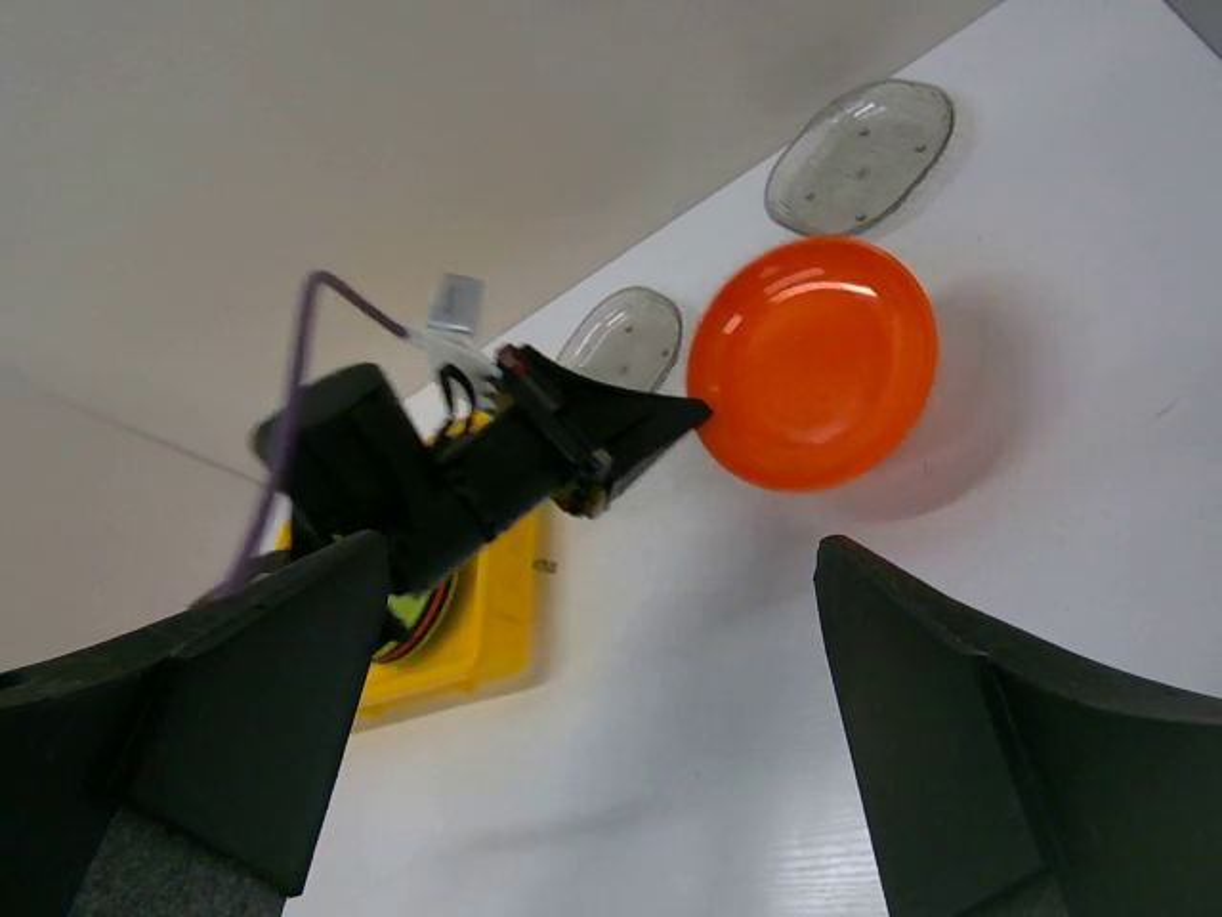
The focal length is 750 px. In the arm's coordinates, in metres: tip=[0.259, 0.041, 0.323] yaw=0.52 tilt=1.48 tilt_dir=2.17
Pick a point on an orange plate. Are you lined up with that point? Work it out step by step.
Orange plate: pixel (812, 362)
Going straight down, the gripper lands at: (1044, 776)
Error right in the picture: about -0.042 m
Error up in the picture: about 0.218 m
Picture right, in the arm's axes = (cos(yaw), sin(yaw)) = (cos(0.52), sin(0.52)) = (0.868, 0.497)
Picture up, in the arm's axes = (-sin(yaw), cos(yaw)) = (-0.497, 0.868)
Move = error right * picture right + error up * picture up = -0.042 * (0.868, 0.497) + 0.218 * (-0.497, 0.868) = (-0.145, 0.168) m
Target = tip + move = (0.259, 0.041) + (-0.145, 0.168) = (0.114, 0.209) m
Distance to move = sqrt((-0.145)^2 + 0.168^2) = 0.222 m
Lined up (within 0.02 m)? 0.222 >= 0.02, so no
